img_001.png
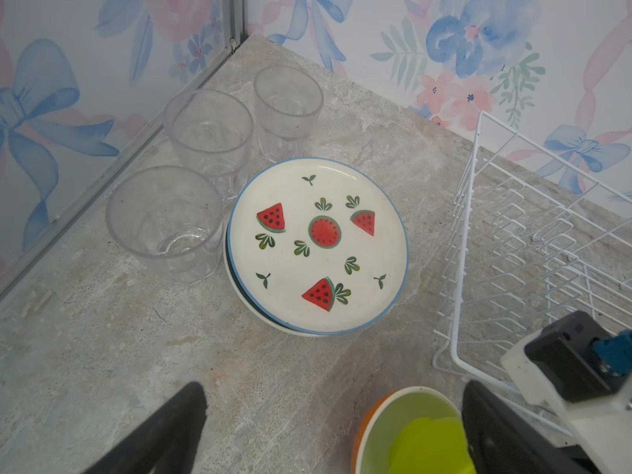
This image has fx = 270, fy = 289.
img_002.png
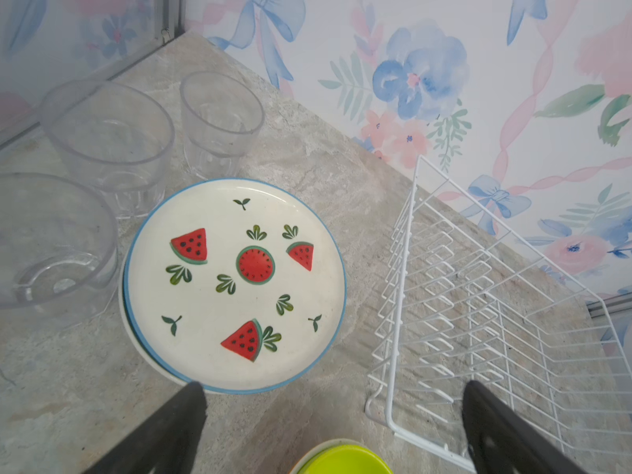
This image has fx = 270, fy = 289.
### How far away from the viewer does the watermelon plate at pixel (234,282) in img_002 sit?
0.266 m

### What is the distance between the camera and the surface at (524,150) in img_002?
0.478 m

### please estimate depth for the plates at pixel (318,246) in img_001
0.307 m

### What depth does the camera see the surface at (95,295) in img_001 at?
0.271 m

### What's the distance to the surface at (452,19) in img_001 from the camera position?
0.413 m

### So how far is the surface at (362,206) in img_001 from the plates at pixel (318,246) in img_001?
0.083 m

